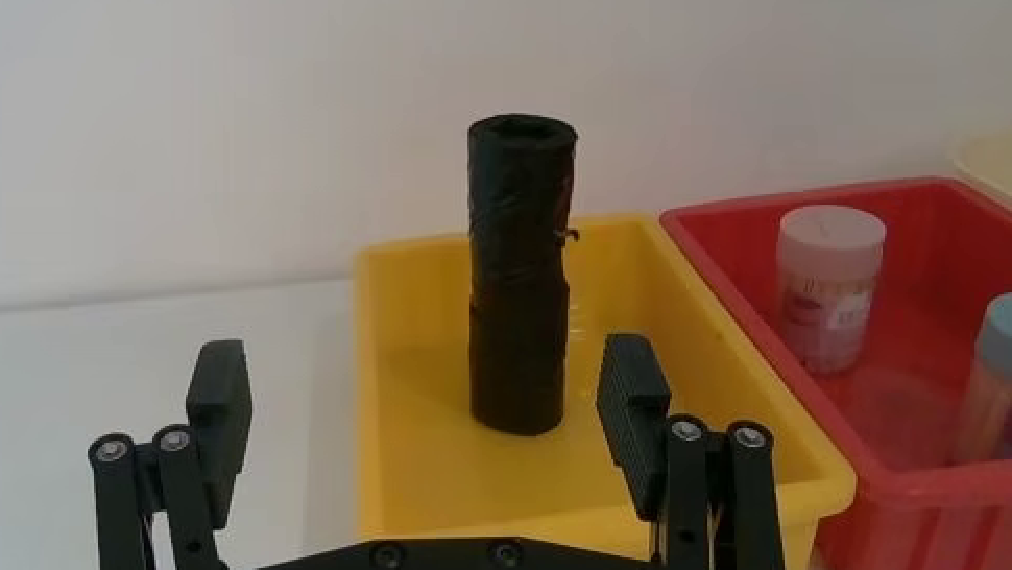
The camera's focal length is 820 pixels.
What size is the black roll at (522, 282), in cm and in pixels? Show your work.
Physical span ≈ 16.0 cm
Opposite edges: (522, 115), (522, 433)
Span in pixels = 433 - 115 = 318 px
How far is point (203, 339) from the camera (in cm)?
52.6
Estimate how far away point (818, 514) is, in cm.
28.2
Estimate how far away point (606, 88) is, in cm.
52.6
